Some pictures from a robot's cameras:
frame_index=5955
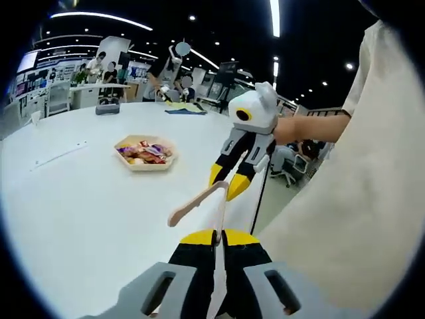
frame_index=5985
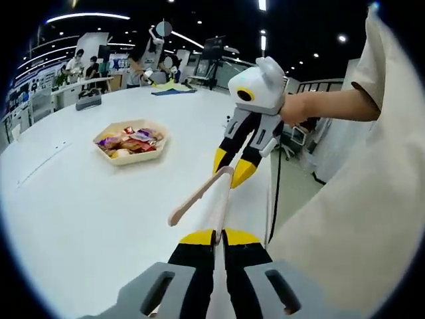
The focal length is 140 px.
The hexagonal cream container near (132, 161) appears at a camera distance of two hundred sixty-seven millimetres.
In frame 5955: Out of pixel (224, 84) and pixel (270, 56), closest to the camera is pixel (224, 84).
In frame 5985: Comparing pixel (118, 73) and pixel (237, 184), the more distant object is pixel (118, 73).
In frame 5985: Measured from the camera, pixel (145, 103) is six hundred thirty-seven millimetres away.
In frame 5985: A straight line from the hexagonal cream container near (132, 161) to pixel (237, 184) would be two hundred twenty-five millimetres long.
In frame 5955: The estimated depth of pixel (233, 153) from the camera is two hundred fifty-five millimetres.
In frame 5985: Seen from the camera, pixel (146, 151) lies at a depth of three hundred one millimetres.
